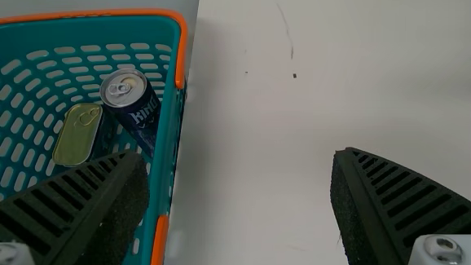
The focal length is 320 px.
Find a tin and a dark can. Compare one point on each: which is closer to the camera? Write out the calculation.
Tin: at (87, 130), depth ≈ 46.5 cm
Dark can: at (127, 93), depth ≈ 36.4 cm
Depths: 36.4 < 46.5
Closer: dark can
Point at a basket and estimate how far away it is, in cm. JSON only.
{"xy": [57, 59], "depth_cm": 43.3}
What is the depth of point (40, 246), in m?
0.074
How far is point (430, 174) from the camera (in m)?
0.322
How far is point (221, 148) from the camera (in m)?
0.343
